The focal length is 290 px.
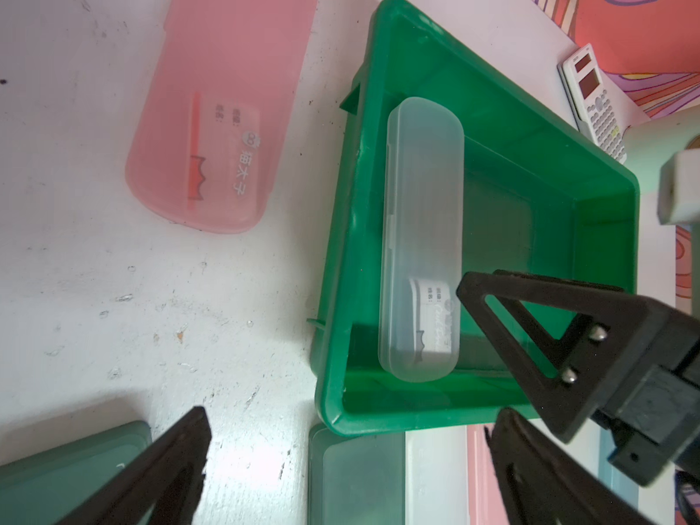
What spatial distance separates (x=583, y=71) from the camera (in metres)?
0.391

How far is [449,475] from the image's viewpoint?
0.850 ft

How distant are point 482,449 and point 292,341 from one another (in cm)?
21.0

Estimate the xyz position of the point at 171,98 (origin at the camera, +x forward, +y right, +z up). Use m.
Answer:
(0.164, -0.101, 0.087)

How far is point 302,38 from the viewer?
213 millimetres

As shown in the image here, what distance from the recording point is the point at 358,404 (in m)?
0.172

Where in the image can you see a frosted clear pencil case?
(421, 236)

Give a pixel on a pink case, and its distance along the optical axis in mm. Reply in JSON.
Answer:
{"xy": [209, 117], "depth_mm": 168}

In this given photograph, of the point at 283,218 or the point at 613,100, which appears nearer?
the point at 283,218

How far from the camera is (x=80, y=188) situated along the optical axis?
154 millimetres

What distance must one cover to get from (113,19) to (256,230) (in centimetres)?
13.3

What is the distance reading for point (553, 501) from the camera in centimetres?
6.9

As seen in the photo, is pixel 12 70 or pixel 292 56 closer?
pixel 12 70

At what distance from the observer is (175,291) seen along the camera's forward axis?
0.569 ft

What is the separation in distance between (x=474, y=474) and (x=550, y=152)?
304mm

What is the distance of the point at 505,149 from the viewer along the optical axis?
0.304 metres

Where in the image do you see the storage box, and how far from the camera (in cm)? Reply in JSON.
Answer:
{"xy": [587, 190], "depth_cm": 35.8}

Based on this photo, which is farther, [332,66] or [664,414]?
[332,66]

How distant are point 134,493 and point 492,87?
0.968 feet

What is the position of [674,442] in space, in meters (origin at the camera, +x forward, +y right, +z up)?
(0.125, 0.137, -0.071)
